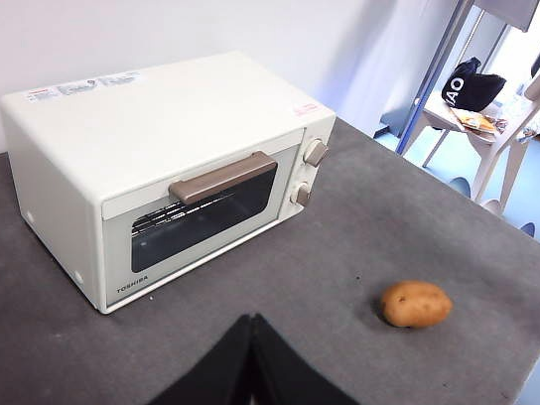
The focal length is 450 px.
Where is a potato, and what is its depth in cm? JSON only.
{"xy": [416, 304], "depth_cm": 59.5}
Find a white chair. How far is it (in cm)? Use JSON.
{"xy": [488, 162], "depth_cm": 181.1}
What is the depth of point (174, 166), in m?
0.46
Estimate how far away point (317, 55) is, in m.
1.18
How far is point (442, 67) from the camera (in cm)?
120.3
